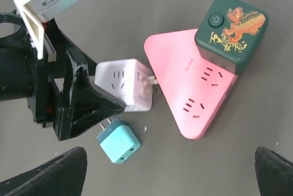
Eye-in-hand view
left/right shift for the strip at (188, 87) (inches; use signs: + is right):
0.7
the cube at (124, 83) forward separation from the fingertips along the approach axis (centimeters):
16.7
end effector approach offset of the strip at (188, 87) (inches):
6.2
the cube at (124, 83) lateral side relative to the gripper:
left
